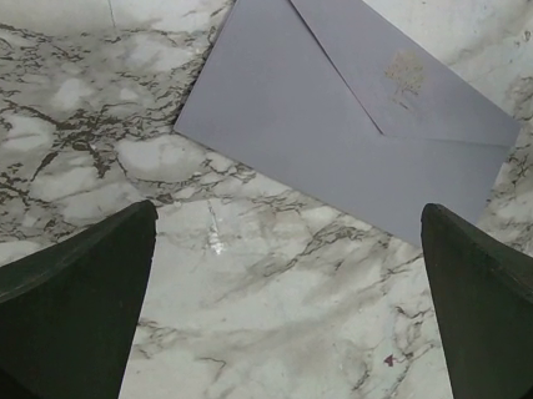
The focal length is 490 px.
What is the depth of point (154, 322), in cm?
24.2
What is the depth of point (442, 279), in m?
0.13
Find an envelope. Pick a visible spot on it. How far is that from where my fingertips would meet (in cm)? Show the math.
Where the fingertips would meet: at (287, 215), depth ≈ 14.9 cm
Envelope: at (312, 94), depth ≈ 26.7 cm
Forward = object depth − fingertip depth = 26.7 − 14.9 = 11.8 cm
Right of the fingertips ≈ 0.8 cm
Down from the fingertips ≈ -5.1 cm
Total distance = √(forward² + right² + down²) = √(11.8² + 0.8² + (-5.1)²) = 12.9 cm
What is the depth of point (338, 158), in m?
0.28
